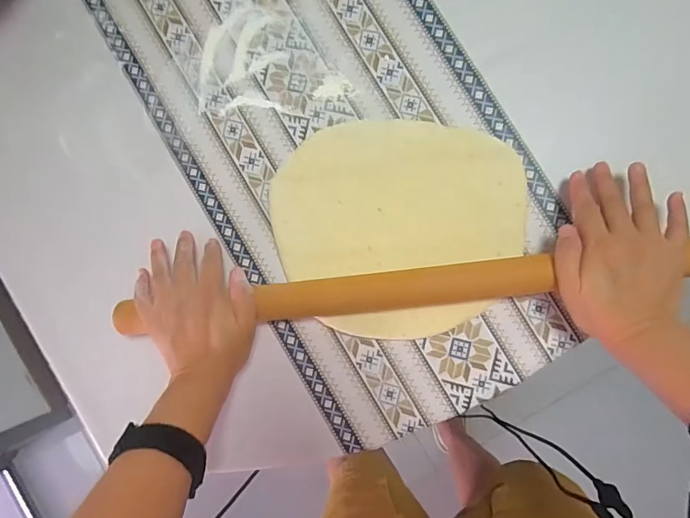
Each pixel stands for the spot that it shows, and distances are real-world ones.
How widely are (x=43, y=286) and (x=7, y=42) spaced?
0.25 metres

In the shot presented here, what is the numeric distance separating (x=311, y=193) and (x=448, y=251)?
0.14 metres

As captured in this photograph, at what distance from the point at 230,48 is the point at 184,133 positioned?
98mm

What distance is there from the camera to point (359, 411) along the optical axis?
16.97 inches

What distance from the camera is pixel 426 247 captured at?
420 mm

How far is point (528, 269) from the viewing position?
15.20 inches

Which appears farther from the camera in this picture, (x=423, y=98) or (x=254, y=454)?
(x=254, y=454)

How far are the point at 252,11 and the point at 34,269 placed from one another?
34.6 centimetres

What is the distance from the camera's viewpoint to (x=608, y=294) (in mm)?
351

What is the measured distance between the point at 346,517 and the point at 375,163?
1.469 feet

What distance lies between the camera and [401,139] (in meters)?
0.42

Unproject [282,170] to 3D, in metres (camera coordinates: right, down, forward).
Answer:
(-0.061, -0.087, 0.439)

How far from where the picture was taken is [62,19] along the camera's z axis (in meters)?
0.46

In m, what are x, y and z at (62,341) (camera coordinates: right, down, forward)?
(-0.292, 0.085, 0.462)

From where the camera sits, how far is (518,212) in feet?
1.35

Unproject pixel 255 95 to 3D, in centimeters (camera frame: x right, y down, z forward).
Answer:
(-8.9, -16.4, 44.6)

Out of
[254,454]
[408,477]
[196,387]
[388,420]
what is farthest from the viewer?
[254,454]

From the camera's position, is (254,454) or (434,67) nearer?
(434,67)

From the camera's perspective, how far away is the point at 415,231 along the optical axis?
1.383 ft

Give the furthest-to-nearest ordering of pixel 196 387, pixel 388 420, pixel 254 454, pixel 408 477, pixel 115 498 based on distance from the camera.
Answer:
pixel 254 454
pixel 408 477
pixel 388 420
pixel 196 387
pixel 115 498

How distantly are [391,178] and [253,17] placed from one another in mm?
216

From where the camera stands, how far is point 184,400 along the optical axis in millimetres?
375

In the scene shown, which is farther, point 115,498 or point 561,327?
point 561,327
